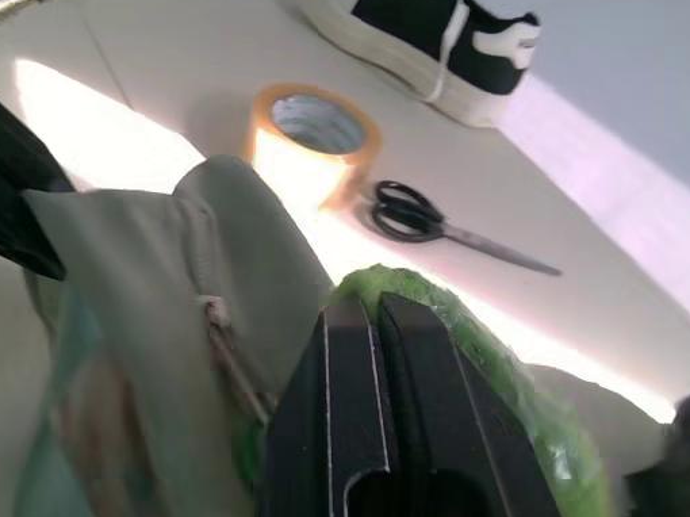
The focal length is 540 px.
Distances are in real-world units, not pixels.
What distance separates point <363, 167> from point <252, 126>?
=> 3.3 in
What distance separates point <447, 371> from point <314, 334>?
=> 0.8 in
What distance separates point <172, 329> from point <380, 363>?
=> 2.5 in
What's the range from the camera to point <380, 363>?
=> 2.8 in
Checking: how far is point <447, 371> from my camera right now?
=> 2.7 in
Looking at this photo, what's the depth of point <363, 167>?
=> 15.3 in
